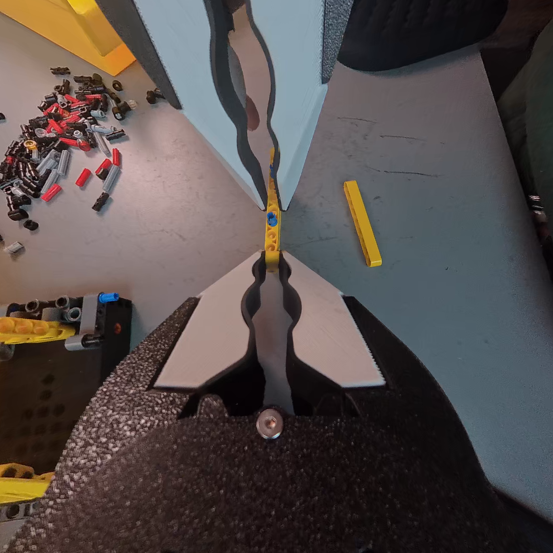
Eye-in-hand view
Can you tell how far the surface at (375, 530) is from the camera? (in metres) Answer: 0.039 metres
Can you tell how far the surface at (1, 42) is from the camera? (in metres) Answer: 0.244 metres
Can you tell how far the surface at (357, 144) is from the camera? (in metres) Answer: 0.200 metres
